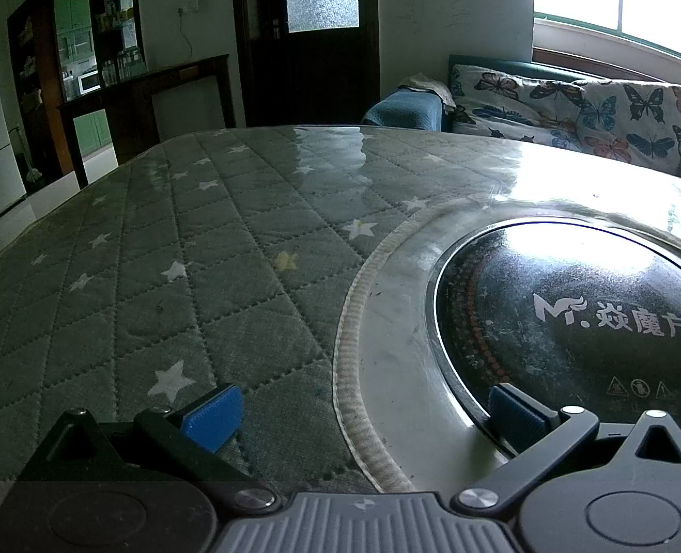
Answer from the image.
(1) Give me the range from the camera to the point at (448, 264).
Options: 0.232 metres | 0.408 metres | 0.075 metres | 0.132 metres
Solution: 0.232 metres
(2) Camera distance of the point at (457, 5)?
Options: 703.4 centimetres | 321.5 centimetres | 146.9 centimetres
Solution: 146.9 centimetres
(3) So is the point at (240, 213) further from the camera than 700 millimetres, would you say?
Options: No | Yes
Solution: No
